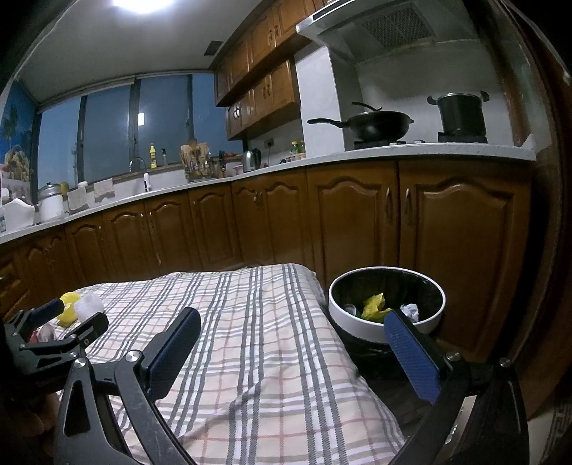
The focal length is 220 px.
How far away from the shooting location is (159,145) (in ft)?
5.27

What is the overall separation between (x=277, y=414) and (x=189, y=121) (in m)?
2.29

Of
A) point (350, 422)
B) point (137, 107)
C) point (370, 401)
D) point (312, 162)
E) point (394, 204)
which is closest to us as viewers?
point (350, 422)

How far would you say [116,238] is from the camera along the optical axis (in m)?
1.10

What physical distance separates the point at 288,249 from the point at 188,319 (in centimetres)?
107.9

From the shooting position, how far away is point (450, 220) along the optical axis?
0.50 m

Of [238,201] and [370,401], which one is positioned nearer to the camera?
[370,401]

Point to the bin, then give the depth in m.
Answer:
(368,329), 0.248 m

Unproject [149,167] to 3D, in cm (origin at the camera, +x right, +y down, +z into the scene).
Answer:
(-121.0, -66.2, 154.4)

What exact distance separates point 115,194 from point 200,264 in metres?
0.97

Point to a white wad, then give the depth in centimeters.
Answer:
[409, 309], 34.3 centimeters

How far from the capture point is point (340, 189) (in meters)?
0.80

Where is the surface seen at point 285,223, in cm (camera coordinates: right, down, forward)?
(-2.1, -10.8, 113.4)

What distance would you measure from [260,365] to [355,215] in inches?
26.22

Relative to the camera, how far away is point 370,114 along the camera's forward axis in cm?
72.7

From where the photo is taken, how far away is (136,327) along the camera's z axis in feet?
0.97

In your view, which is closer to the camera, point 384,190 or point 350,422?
point 350,422

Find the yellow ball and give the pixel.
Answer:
(69, 309)

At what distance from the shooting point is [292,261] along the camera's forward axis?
3.870ft

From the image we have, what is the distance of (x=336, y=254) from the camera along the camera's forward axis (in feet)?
2.98
